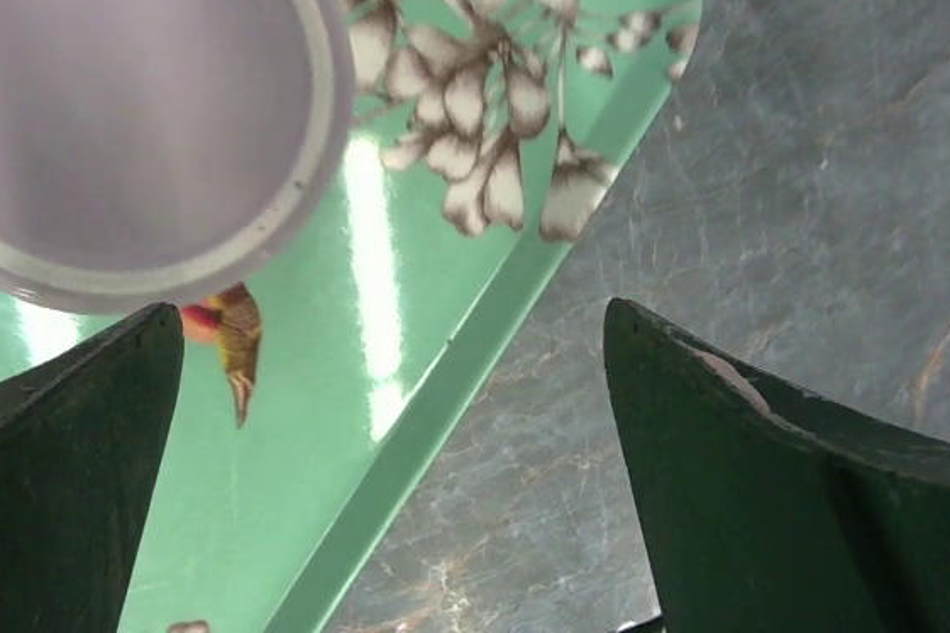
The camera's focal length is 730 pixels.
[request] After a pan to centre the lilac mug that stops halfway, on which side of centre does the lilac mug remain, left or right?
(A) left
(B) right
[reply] A
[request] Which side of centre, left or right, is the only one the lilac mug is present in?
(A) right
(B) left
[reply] B
